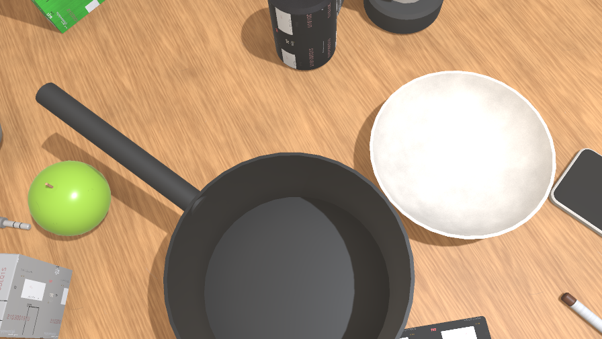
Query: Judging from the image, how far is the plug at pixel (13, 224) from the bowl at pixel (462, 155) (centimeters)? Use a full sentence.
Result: Measured point to point, the plug at pixel (13, 224) and the bowl at pixel (462, 155) are 49.5cm apart.
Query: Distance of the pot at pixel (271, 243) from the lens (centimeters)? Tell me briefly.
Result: The depth of the pot at pixel (271, 243) is 49.9cm.
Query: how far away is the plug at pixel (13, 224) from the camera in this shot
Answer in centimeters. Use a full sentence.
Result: As far as I can tell, the plug at pixel (13, 224) is 51.7cm from the camera.
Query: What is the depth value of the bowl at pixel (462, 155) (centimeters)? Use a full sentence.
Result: The distance between the lens and the bowl at pixel (462, 155) is 52.3cm.
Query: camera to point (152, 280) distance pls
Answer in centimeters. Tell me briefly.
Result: The camera sees point (152, 280) at a depth of 49.6cm.
